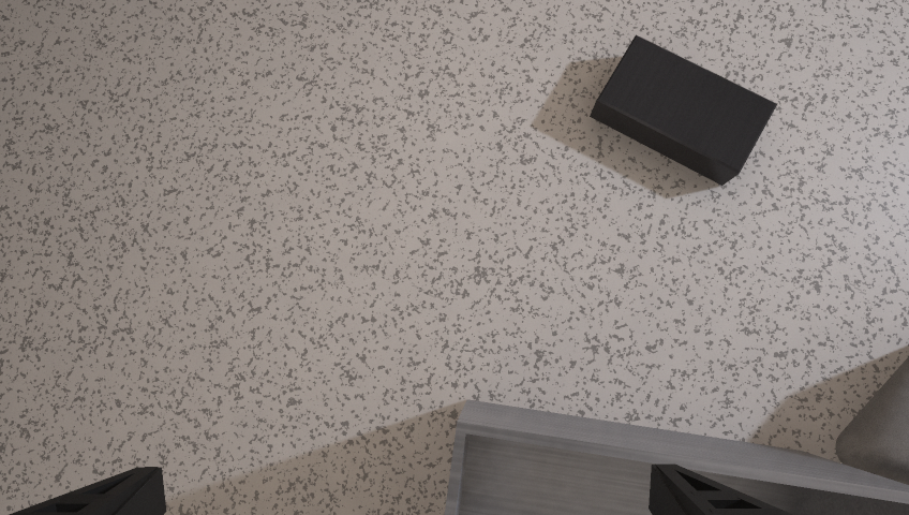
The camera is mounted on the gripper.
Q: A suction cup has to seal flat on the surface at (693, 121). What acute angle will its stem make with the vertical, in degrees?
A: 0
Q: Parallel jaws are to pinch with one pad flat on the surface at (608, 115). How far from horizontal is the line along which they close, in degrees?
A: 0
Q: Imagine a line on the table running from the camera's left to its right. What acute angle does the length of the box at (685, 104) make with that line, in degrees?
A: 31
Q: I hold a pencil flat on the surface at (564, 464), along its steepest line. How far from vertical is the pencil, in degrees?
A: 90
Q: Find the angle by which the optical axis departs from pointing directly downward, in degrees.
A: 11
